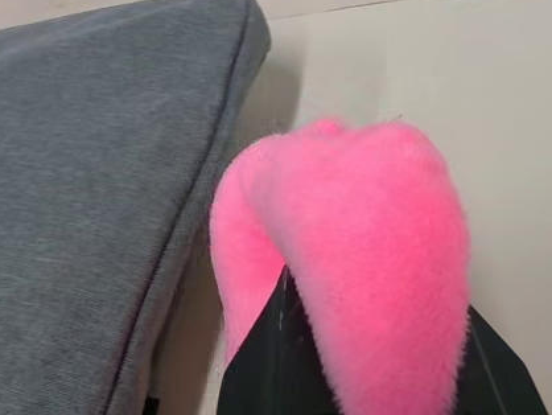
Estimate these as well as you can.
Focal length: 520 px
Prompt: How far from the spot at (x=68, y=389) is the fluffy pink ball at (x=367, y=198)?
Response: about 10 cm

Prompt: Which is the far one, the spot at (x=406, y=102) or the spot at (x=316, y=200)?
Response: the spot at (x=406, y=102)

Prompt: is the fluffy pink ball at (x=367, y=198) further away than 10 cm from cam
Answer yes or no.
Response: no

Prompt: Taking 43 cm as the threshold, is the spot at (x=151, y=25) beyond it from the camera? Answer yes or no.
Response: no

